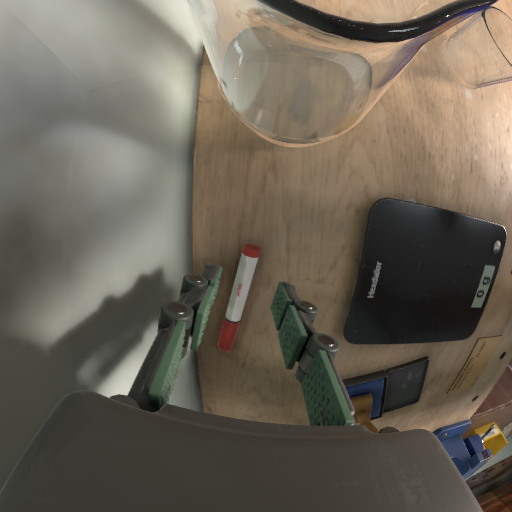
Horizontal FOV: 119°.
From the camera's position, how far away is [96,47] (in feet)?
0.230

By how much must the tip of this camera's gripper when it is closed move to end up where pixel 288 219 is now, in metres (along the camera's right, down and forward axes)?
(0.038, -0.067, 0.074)

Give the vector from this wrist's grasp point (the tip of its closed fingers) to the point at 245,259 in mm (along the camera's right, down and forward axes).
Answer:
(-4, -27, 74)

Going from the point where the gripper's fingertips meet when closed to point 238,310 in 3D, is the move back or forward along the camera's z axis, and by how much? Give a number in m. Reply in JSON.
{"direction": "forward", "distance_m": 0.093}

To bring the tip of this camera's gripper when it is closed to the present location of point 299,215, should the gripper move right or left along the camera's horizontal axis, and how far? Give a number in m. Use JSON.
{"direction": "right", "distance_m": 0.049}

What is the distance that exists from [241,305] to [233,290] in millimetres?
19

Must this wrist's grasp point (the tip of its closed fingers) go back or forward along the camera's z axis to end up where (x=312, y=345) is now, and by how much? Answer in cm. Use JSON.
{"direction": "back", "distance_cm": 5.6}

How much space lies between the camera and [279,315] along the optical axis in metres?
0.161

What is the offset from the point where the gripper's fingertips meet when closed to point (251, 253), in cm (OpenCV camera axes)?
(0.2, -3.3, 7.0)

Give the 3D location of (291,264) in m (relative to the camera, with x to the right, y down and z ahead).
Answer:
(0.037, 0.009, 0.256)

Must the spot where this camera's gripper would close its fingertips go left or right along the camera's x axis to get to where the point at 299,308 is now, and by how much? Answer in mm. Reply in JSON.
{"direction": "right", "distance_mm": 33}

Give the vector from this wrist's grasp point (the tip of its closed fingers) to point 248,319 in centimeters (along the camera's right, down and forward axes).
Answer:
(-0.3, 4.4, 11.4)

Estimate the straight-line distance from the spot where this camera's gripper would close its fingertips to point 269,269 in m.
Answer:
0.096

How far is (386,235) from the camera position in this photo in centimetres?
21.8

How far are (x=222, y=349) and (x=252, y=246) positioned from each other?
131 mm

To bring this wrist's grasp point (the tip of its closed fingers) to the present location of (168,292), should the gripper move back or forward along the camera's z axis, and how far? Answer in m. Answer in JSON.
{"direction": "forward", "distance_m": 0.047}

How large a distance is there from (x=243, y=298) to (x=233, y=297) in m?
0.011

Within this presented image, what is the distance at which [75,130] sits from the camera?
79mm

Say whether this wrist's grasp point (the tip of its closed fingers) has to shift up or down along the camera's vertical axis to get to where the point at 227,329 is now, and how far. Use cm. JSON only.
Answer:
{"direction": "down", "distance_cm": 5.3}

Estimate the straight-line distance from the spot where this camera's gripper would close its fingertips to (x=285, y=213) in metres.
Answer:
0.108
